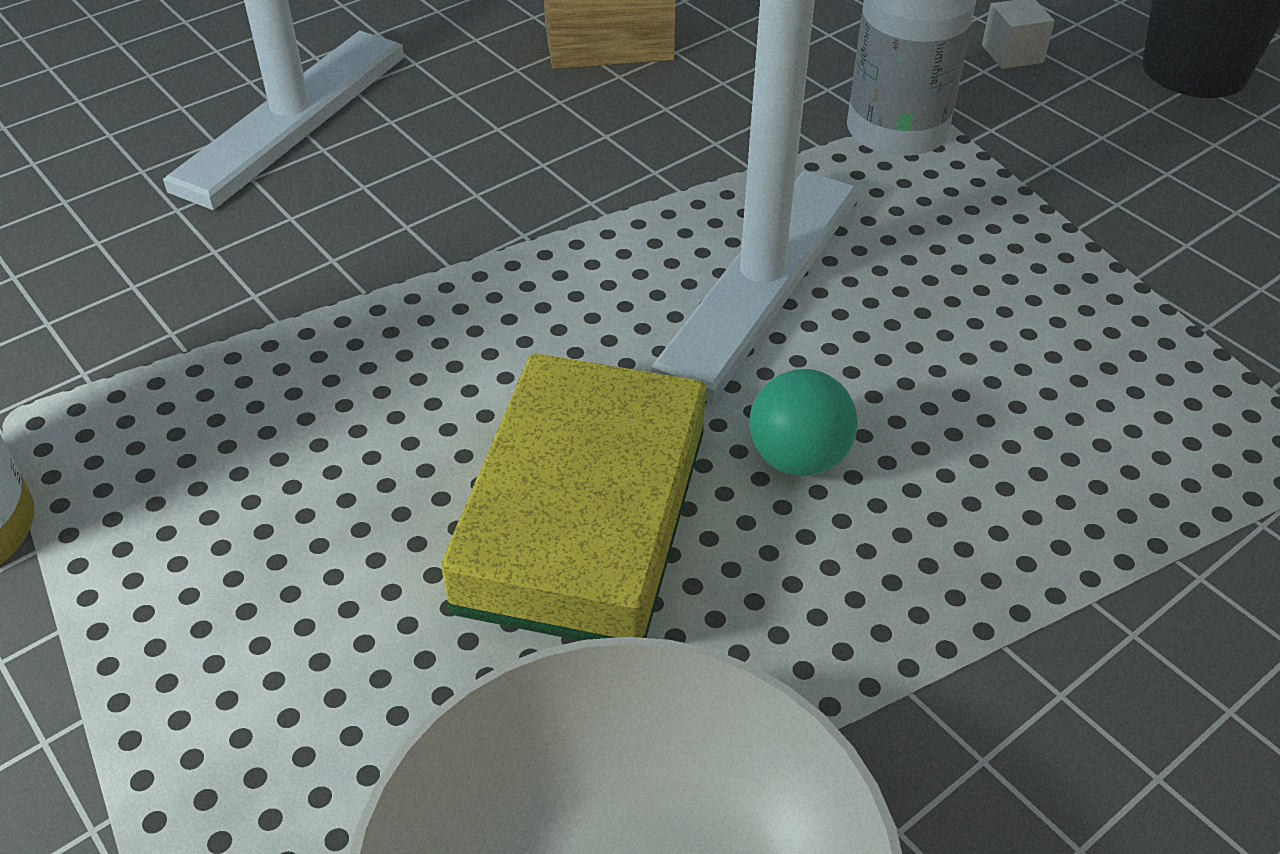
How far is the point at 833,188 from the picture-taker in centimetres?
64.4

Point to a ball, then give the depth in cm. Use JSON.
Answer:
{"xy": [803, 422], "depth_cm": 50.2}

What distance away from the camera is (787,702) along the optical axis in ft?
1.375

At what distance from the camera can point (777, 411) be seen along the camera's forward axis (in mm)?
506

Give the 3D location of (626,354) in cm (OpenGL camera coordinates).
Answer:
(-0.6, 3.2, -58.1)

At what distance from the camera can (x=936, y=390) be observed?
56.6 cm

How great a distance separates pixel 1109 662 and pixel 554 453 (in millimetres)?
217

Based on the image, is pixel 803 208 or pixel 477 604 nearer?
pixel 477 604

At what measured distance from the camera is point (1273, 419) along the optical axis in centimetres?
55.5

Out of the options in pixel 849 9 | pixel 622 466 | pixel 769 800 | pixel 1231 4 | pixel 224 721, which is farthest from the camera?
pixel 849 9

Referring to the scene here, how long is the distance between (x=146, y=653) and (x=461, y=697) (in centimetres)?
13.4

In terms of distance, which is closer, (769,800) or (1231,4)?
(769,800)

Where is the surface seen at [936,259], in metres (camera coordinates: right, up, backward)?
(0.141, 0.080, -0.626)

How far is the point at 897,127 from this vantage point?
671 millimetres

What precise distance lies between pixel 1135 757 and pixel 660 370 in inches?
9.40

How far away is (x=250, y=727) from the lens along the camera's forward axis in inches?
17.84

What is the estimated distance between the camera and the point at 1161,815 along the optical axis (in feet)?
1.419

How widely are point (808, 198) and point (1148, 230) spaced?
16.8 centimetres
